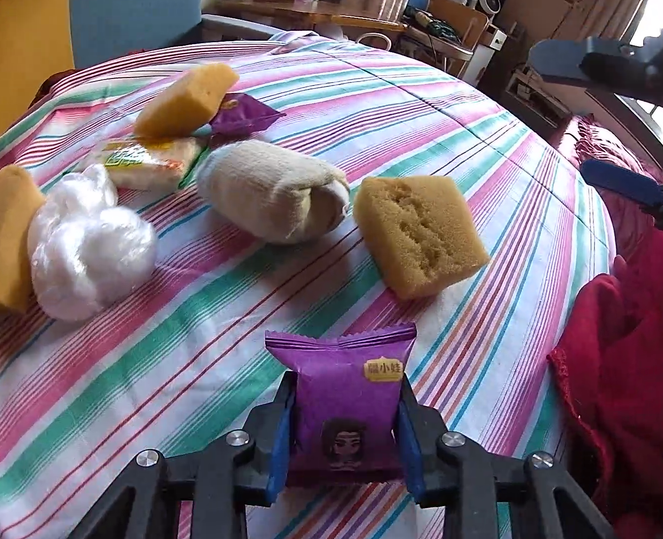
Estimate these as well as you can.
farther item, the rolled cream sock at (271,196) vs the purple snack packet at (345,400)	the rolled cream sock
measured distance the surface at (390,282) to the striped cloth at (450,117)	12.2 inches
d(the purple snack packet at (345,400), the rolled cream sock at (271,196))	3.6 inches
distance from camera to the striped cloth at (450,117)	13.5 inches
depth order the surface at (304,458) vs the surface at (493,206) - farther	the surface at (493,206)
sensor-to-surface at (383,218) distance	5.8 inches
distance camera to the surface at (426,157)	10.1 inches
more distant: the surface at (369,416) or the surface at (390,282)	the surface at (390,282)
